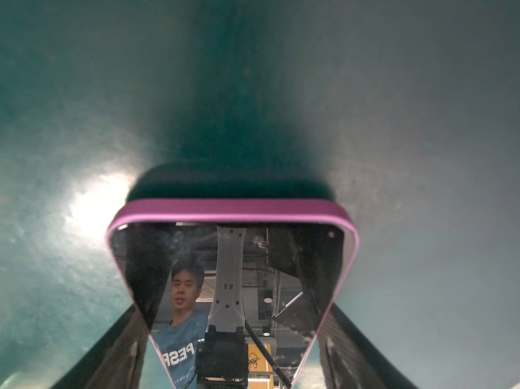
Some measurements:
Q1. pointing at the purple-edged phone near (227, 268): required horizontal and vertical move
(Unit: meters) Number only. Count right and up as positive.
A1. (-0.001, +0.034)

